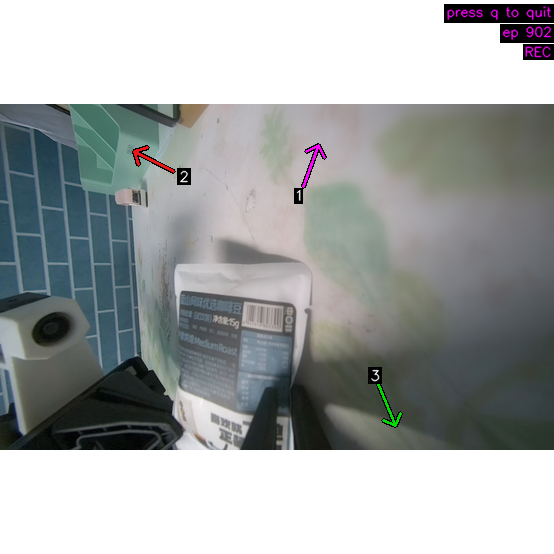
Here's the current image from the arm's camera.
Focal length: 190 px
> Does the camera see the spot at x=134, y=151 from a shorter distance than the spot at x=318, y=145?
nope
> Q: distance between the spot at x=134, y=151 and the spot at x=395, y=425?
I'd say 39.7 centimetres.
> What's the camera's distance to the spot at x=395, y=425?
I'd say 6.4 centimetres.
